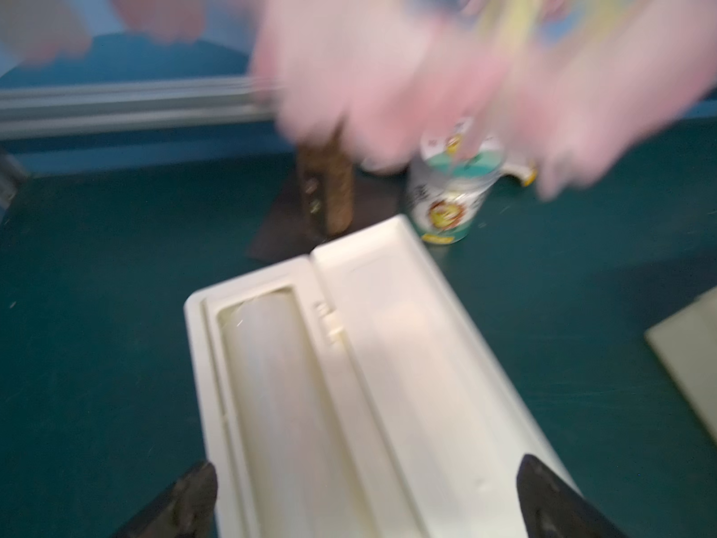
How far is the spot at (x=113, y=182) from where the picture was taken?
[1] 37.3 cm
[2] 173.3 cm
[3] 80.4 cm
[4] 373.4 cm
1
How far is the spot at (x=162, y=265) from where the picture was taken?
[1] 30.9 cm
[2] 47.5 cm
1
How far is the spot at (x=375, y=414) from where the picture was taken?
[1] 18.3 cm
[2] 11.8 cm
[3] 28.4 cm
1
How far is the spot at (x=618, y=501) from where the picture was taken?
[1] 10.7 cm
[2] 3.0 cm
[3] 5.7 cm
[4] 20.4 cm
4
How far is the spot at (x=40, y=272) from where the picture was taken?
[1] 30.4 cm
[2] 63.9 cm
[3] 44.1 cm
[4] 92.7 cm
1
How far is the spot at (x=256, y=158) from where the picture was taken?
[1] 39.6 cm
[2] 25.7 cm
1
